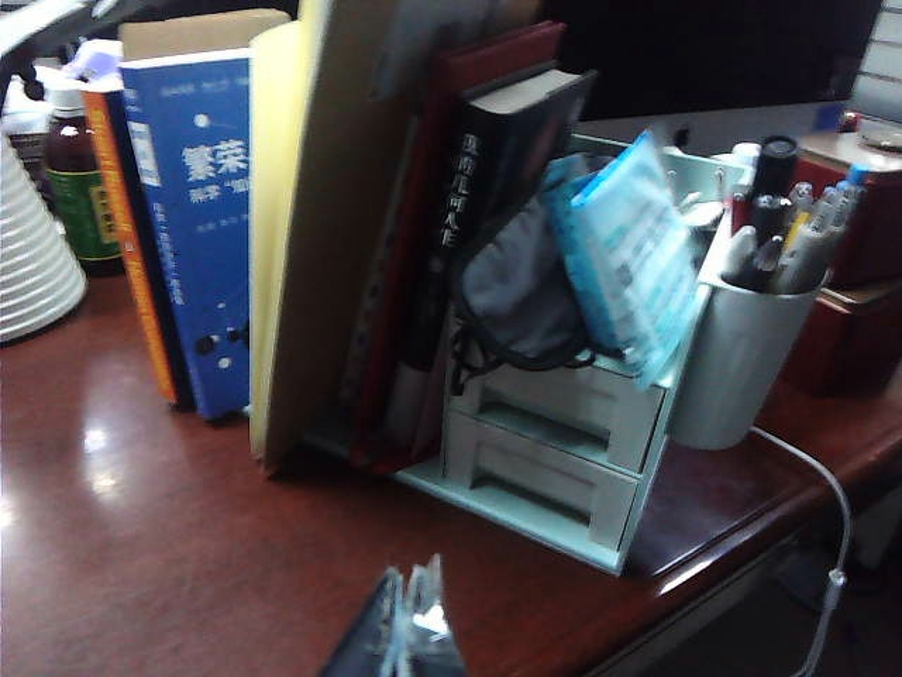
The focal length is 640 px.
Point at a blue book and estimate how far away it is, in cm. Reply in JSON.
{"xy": [186, 99], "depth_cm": 35.9}
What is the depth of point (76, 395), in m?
0.480
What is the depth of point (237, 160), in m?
0.397
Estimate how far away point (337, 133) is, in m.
0.279
